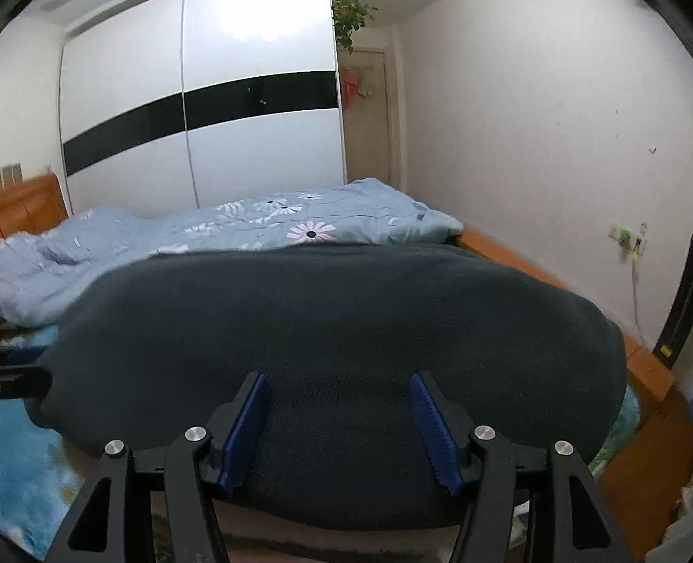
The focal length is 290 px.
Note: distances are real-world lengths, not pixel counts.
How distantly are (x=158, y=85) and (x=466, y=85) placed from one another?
7.764ft

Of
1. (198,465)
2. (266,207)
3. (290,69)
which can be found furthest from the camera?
(290,69)

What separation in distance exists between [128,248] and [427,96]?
2.927m

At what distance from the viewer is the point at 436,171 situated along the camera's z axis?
274.6cm

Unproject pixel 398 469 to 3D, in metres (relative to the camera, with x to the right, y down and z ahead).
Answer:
(0.017, 0.060, 0.077)

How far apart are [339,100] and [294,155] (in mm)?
508

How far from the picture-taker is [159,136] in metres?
1.475

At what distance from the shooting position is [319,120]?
1.743 meters

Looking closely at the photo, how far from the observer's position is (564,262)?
4.805 ft

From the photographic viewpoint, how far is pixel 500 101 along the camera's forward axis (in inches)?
62.70

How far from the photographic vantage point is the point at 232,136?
5.384 feet

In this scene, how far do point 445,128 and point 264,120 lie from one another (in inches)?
67.05

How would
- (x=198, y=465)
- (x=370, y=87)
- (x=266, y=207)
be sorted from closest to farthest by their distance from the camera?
(x=198, y=465) → (x=266, y=207) → (x=370, y=87)

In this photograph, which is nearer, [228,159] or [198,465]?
[198,465]

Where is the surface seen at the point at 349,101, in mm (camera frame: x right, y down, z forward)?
(51, -2212, 3043)

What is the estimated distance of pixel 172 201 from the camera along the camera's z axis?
1.686 m

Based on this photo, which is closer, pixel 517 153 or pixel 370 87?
pixel 517 153

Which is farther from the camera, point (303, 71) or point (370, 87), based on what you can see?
point (370, 87)

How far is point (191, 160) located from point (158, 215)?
1.481ft

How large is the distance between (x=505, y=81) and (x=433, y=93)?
103.0 centimetres

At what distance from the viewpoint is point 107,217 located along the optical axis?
1.223m

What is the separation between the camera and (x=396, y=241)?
763mm

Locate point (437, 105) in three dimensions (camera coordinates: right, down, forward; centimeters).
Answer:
(90.5, -175.0, 235.4)
